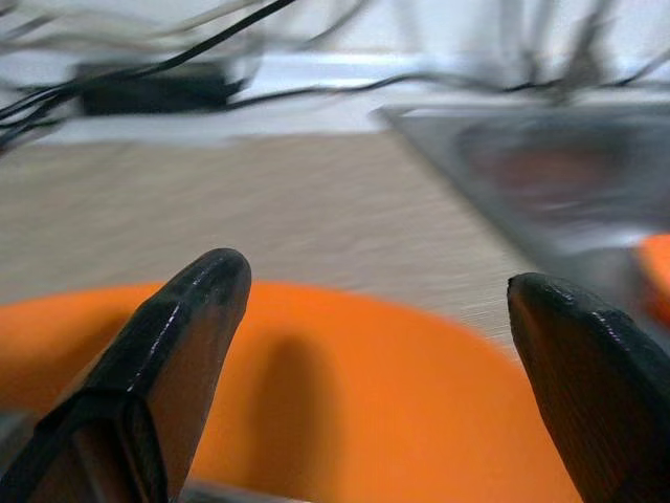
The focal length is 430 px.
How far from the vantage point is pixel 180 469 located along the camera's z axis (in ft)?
0.228

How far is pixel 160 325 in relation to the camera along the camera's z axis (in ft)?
0.221

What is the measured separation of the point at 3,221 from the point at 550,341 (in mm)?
279

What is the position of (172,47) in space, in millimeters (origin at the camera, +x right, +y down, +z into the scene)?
(-150, -183, 379)

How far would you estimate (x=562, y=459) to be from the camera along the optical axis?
0.255 feet

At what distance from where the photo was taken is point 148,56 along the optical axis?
15.02 inches

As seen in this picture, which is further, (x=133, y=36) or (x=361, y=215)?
(x=133, y=36)

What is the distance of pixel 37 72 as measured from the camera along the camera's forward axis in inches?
14.41

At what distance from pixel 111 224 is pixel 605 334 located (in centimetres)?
24.8

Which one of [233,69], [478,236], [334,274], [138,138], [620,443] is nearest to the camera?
[620,443]

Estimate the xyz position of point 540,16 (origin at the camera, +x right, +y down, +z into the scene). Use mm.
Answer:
(245, -286, 513)

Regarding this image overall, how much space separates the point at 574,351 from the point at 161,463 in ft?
0.230

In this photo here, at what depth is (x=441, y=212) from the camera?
284mm

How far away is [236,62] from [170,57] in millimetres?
59

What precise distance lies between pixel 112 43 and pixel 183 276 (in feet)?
1.279

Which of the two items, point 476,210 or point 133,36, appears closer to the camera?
point 476,210

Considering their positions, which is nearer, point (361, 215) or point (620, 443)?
point (620, 443)

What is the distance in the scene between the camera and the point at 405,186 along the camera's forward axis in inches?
12.25

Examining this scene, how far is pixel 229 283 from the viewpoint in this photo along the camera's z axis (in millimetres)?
91

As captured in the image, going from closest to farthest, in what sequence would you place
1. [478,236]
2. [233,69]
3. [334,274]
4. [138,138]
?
[334,274] → [478,236] → [138,138] → [233,69]

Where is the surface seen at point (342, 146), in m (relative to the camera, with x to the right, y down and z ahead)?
(0.003, -0.089, 0.359)

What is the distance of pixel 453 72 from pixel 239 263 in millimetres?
499

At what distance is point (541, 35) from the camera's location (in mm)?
530
